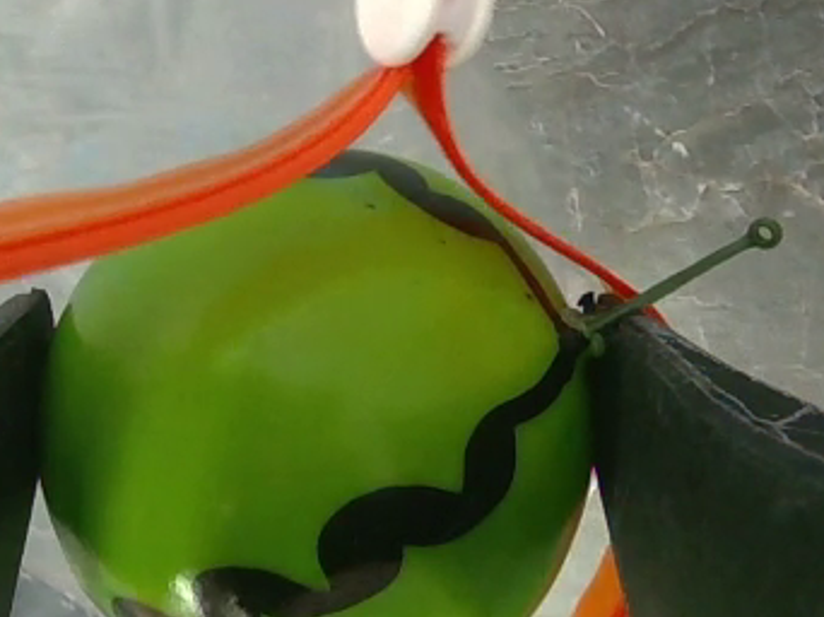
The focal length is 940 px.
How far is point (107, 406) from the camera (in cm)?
11.6
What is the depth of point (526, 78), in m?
0.271
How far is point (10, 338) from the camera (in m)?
0.126
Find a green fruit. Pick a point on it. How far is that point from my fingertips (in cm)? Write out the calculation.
Where the fingertips would meet: pixel (318, 307), depth: about 14.9 cm
Green fruit: pixel (316, 468), depth: about 10.9 cm
Forward = object depth - fingertip depth = 10.9 - 14.9 = -4.0 cm
Right of the fingertips: about 0.0 cm
Down from the fingertips: about 1.4 cm
Straight-line distance = sqrt(forward^2 + right^2 + down^2) = sqrt((-4.0)^2 + 0.0^2 + 1.4^2) = 4.2 cm
